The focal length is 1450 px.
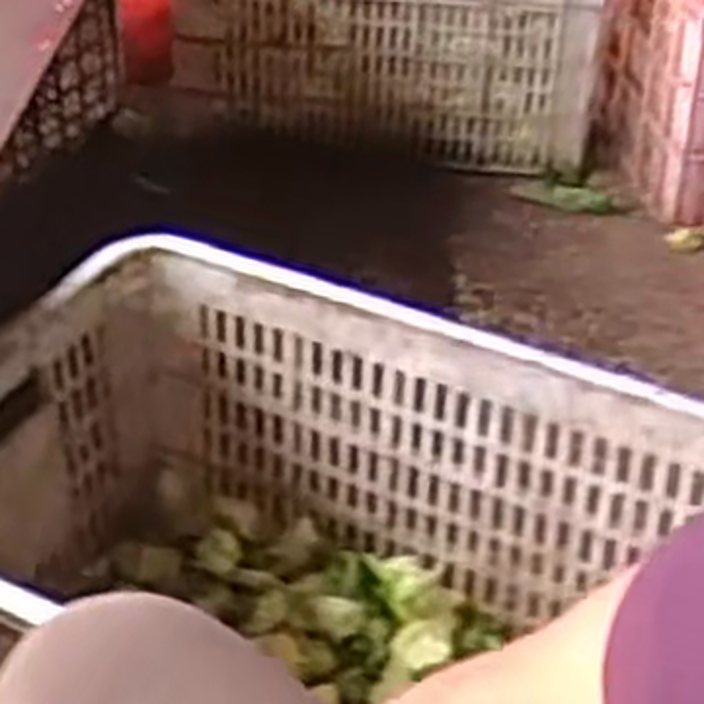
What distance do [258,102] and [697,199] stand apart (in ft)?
1.67

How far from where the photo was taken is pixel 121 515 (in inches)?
44.05

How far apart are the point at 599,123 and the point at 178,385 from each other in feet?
2.61

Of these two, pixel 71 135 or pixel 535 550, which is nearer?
pixel 535 550

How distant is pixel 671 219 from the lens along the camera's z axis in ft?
5.11

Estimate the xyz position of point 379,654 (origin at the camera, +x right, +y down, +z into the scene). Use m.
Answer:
(0.018, 0.212, 1.047)

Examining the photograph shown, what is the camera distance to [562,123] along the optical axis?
5.298 feet

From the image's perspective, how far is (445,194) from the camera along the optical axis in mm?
1590

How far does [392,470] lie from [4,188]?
2.127ft

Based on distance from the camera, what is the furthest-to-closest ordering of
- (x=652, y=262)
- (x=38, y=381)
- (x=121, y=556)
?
(x=652, y=262) > (x=121, y=556) > (x=38, y=381)

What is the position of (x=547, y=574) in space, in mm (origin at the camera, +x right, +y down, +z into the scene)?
(136, 155, 1044)

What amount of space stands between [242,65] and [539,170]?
14.21 inches

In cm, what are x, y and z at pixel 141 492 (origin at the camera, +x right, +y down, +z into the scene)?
(-16.3, 10.8, 112.3)

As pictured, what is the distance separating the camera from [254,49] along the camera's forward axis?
5.362 ft

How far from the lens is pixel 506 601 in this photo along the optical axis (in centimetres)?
107.5

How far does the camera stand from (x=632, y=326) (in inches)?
57.22

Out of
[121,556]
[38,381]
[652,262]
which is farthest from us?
[652,262]

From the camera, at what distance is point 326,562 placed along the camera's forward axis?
3.554ft

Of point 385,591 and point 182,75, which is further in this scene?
point 182,75

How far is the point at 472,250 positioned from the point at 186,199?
0.33 m

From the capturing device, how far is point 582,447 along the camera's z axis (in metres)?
0.96

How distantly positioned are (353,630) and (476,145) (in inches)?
29.57
